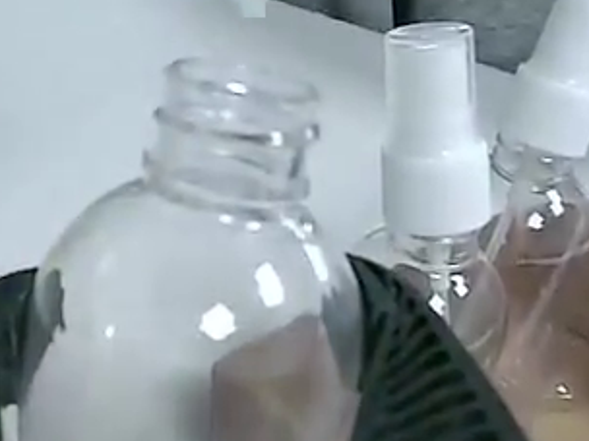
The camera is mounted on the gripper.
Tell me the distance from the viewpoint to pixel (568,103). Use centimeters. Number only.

20.5

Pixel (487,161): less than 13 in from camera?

yes

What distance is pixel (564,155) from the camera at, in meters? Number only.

0.211

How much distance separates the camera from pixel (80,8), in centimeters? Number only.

52.7

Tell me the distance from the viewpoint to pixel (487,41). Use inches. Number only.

19.2

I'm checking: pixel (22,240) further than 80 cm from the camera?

no

